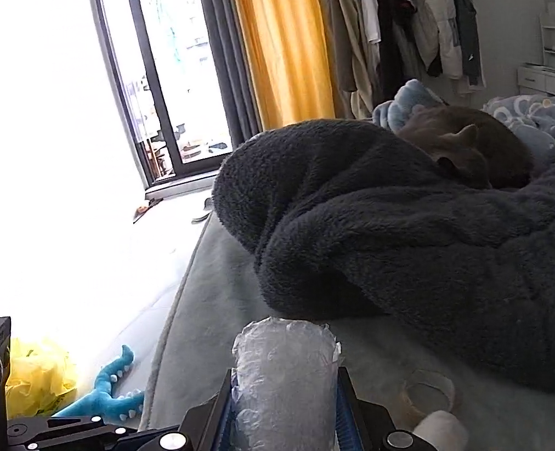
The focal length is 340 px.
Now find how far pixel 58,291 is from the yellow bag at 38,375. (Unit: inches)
21.1 inches
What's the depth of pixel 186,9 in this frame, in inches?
72.5 inches
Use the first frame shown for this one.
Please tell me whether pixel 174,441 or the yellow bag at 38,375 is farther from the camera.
the yellow bag at 38,375
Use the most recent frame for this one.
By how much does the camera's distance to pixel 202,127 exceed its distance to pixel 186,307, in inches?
73.9 inches
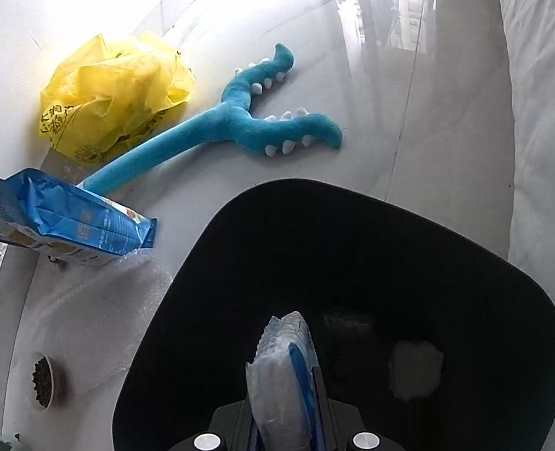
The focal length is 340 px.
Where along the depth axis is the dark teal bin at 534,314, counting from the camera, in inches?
5.1 inches
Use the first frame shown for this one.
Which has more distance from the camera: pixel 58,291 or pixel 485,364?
pixel 58,291
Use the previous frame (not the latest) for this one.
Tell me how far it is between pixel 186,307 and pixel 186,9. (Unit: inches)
85.4 inches
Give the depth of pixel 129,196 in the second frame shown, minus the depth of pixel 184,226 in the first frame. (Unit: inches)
-43.8 inches
